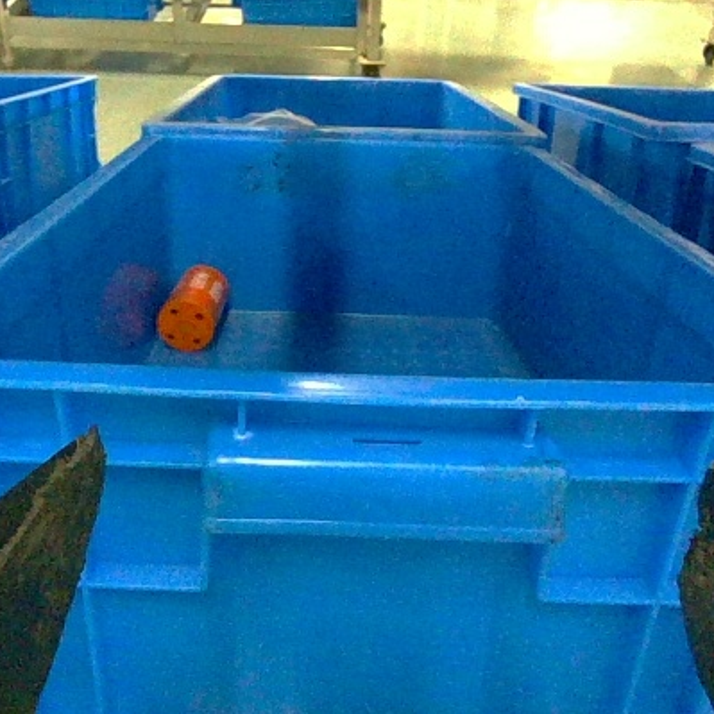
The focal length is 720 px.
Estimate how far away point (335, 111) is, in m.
1.026
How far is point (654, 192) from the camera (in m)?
0.649
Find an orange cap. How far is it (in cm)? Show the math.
Location: (195, 308)
Endpoints: (177, 350), (209, 265)
Span in pixels = √((209 - 177)² + (350 - 265)²) = 91 px
True span ≈ 7.6 cm
Distance from the camera = focal length · true span / span in pixels = 720 · 7.6 / 91 = 60.1 cm
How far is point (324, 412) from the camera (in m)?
0.204
